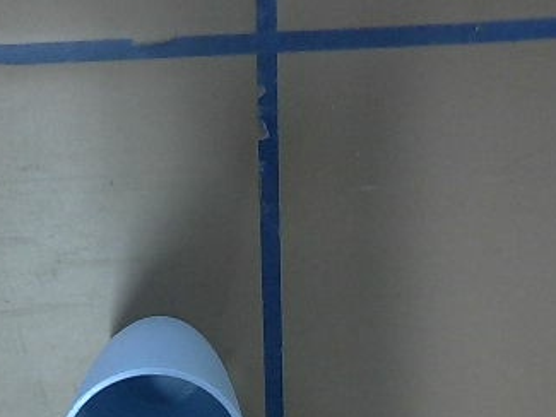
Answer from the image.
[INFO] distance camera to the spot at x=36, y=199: 38.9 centimeters
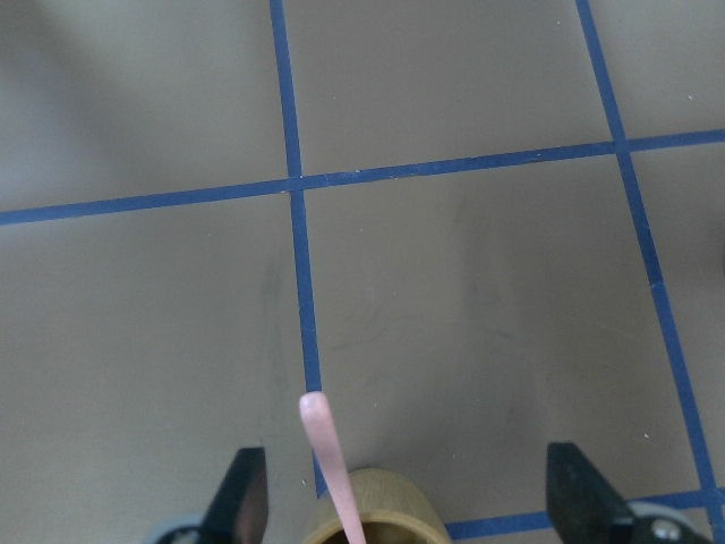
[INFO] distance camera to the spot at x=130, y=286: 36.0 centimeters
